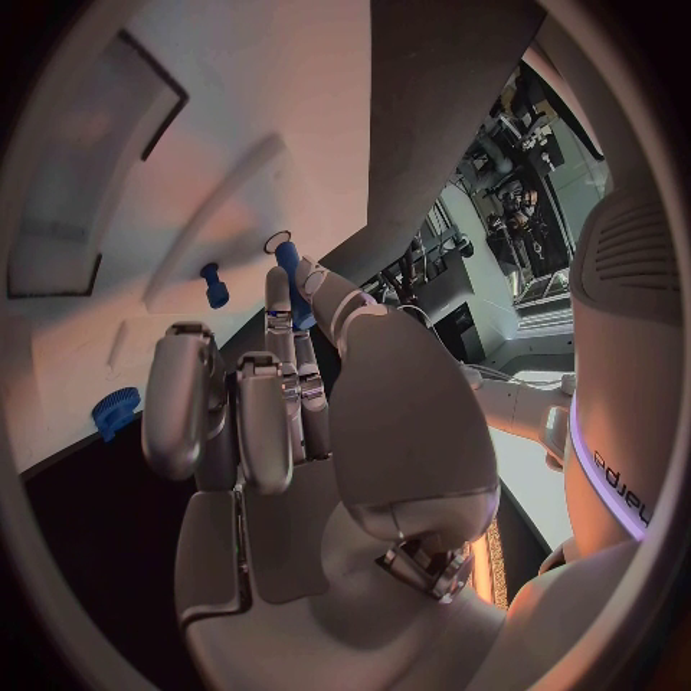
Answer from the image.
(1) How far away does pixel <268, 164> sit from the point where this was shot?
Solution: 2.8 inches
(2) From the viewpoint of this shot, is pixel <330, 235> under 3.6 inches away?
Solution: No
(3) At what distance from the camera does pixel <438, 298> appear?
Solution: 54.2 inches
